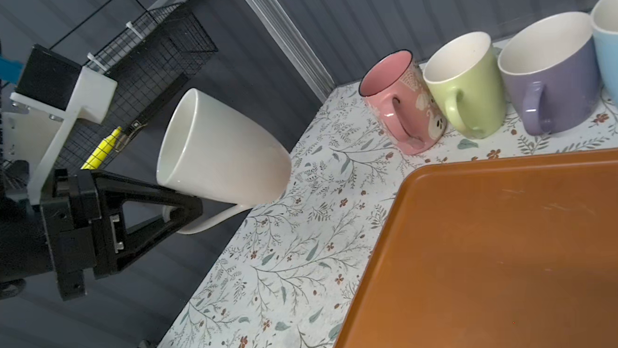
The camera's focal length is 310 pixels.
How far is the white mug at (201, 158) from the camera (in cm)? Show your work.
Physical span ≈ 10.3 cm
Edges: (156, 179), (266, 130)
Span in pixels = √((266 - 156)² + (179 - 130)²) = 120 px
Distance from the camera = focal length · physical span / span in pixels = 310 · 10.3 / 120 = 26.6 cm
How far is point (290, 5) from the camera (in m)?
0.76
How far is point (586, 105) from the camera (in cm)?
32.9
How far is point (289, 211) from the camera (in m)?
0.61
